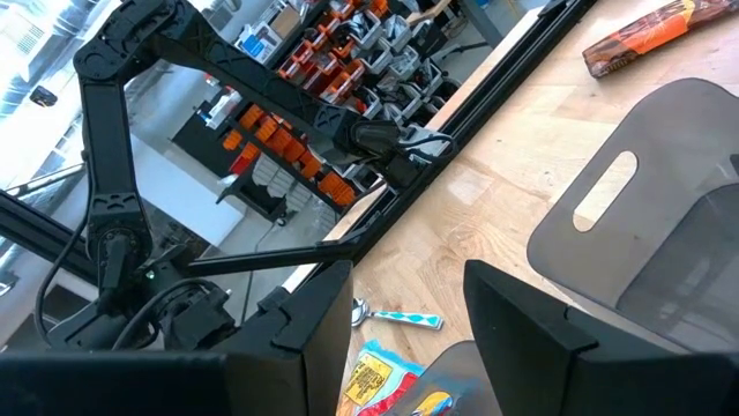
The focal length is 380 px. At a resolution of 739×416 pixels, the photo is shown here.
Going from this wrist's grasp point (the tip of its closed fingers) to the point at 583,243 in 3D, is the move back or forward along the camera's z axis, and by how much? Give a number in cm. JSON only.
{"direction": "forward", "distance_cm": 11.3}

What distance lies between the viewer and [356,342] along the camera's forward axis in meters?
0.430

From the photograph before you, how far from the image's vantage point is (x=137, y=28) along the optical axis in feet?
1.289

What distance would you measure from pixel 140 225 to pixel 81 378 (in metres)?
0.414

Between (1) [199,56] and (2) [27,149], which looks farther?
(2) [27,149]

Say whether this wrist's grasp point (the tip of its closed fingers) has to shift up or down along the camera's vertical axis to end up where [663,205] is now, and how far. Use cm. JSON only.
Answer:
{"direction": "up", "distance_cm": 2.2}

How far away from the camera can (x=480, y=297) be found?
0.093 meters

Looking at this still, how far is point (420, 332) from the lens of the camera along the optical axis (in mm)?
361

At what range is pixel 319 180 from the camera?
2.606 m

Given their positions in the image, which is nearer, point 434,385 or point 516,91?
point 434,385

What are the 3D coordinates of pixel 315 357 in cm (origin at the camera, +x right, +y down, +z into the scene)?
(-1.0, 2.6, 6.5)

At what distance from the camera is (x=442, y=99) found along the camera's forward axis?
213.8 centimetres

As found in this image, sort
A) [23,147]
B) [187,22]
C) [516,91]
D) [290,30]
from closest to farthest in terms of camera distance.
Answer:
[187,22]
[516,91]
[290,30]
[23,147]

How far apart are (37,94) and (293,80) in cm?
324.9

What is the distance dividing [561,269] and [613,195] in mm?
122

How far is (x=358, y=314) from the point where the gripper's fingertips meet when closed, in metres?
0.365

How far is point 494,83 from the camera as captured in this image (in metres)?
0.560

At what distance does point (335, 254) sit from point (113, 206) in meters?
0.276

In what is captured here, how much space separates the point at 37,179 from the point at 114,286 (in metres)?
4.938

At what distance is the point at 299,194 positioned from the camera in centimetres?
266.6

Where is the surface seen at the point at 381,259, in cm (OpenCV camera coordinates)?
(1.4, 6.7, 51.0)

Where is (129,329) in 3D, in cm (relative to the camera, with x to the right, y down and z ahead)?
(-23.6, 11.6, 36.0)

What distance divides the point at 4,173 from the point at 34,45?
1336 mm

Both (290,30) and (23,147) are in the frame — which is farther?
(23,147)

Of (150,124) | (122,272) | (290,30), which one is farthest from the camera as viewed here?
(150,124)

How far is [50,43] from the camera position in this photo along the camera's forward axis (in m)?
3.196

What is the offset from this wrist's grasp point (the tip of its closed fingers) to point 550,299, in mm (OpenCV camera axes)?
(27, 0, -32)
